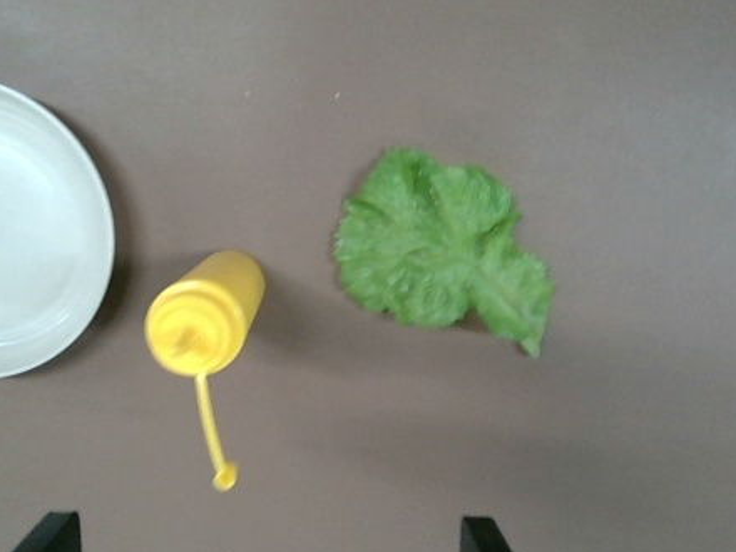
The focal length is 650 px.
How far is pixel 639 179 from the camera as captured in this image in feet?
1.477

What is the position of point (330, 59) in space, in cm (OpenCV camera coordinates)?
(-2.5, -14.0, 42.3)

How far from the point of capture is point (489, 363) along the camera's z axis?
46.5 cm

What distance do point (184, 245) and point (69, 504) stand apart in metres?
0.217

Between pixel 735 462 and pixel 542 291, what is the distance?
201 mm

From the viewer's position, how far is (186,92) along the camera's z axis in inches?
16.55

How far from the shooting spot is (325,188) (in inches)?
17.20

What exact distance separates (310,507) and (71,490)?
0.179m

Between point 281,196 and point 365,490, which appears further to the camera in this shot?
point 365,490

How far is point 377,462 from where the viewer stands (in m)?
0.472

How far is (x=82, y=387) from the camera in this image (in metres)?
0.448

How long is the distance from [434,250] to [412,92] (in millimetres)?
104

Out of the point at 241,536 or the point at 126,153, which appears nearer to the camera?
the point at 126,153

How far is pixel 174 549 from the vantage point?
473mm

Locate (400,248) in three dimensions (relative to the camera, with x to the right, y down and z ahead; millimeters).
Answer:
(21, -18, 435)

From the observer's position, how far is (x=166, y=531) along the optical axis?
1.543ft

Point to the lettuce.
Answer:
[444, 248]

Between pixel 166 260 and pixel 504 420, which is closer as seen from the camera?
pixel 166 260
